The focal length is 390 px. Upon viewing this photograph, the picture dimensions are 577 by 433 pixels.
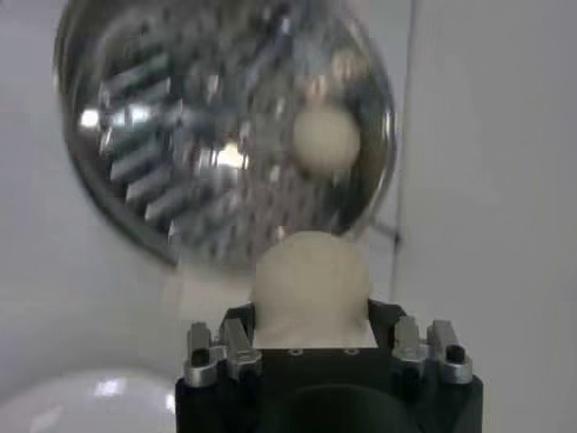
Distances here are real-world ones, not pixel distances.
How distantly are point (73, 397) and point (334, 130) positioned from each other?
395mm

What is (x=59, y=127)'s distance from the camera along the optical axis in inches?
18.38

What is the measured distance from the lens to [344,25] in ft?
1.32

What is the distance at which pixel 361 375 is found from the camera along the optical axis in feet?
0.49

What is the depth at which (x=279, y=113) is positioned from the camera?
0.41 meters

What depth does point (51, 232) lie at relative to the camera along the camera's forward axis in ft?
1.46

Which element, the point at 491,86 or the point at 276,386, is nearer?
the point at 276,386

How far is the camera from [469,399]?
140 mm

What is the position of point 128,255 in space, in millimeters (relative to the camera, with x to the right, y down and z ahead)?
(-192, 47, 472)

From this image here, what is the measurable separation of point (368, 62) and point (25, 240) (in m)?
0.42

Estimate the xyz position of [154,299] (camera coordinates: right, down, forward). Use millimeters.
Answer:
(-163, 101, 475)

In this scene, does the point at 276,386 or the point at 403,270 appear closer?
the point at 276,386

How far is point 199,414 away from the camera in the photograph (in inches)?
5.37

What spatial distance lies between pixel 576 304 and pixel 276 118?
47.5 cm

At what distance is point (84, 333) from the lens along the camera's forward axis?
0.44 metres

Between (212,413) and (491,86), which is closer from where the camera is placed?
(212,413)

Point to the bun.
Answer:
[312,281]

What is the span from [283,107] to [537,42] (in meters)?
0.45

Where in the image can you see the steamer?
(154, 165)
